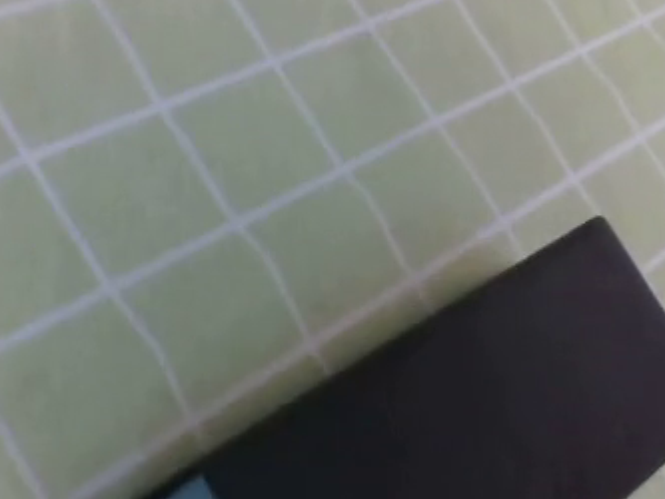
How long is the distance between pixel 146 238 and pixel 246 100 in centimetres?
6.5

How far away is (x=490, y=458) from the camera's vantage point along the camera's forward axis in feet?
0.994

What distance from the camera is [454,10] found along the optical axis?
1.450ft

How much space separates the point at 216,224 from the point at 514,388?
0.091m

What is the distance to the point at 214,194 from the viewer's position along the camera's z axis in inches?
13.37

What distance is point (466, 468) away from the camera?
297mm

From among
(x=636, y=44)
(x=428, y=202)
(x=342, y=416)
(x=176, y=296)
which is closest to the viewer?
(x=342, y=416)

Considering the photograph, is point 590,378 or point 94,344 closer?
point 94,344

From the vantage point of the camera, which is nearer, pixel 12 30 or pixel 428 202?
pixel 12 30

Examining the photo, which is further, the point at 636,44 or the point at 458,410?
the point at 636,44

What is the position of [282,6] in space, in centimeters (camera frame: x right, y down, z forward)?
(-1.6, -7.6, 39.2)

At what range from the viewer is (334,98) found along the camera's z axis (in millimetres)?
386

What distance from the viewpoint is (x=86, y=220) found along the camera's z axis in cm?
31.0

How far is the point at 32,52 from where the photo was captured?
0.326 meters

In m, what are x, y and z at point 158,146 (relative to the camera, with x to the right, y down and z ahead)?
(-0.048, -0.029, 0.336)

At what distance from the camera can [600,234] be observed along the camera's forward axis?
0.367 metres

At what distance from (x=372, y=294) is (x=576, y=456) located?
0.247ft

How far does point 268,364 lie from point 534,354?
0.071m

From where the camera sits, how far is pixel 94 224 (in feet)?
1.020

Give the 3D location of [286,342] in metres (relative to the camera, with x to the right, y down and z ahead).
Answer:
(-0.012, 0.025, 0.330)

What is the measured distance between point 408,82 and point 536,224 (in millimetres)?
63

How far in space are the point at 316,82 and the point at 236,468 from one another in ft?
0.533

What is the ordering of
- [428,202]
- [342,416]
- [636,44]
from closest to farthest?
1. [342,416]
2. [428,202]
3. [636,44]
